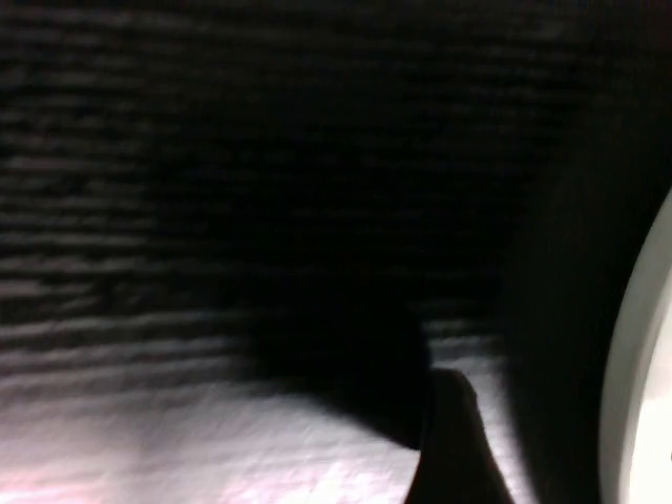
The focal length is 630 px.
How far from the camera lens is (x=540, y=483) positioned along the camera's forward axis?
138 millimetres

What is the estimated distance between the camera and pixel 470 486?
72 mm
